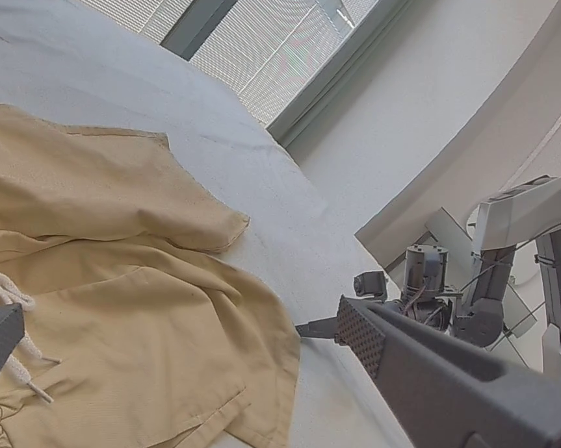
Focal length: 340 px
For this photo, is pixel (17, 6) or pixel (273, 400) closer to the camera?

pixel (273, 400)

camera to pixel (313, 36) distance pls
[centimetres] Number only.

185.6

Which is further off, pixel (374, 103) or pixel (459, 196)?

pixel (459, 196)

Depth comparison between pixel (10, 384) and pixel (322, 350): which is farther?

pixel (322, 350)

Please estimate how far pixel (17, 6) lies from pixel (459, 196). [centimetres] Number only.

290.3

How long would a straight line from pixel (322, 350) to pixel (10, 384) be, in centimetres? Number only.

43.5

